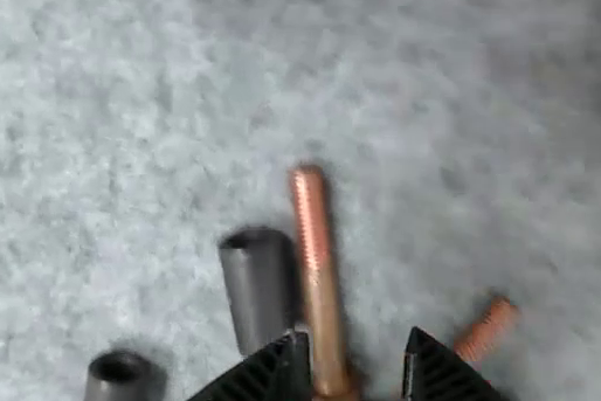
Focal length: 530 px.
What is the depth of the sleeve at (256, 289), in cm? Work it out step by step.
Real size ≈ 2.1 cm
Opposite edges: (227, 295), (297, 281)
Apparent size = √((297 − 227)² + (295 − 281)²) = 71 px
Distance = focal length × real size ÷ apparent size = 530 × 2.1 ÷ 71 = 15.7 cm
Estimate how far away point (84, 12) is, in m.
0.12
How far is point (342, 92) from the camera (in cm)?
13.4
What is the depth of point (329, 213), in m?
0.15
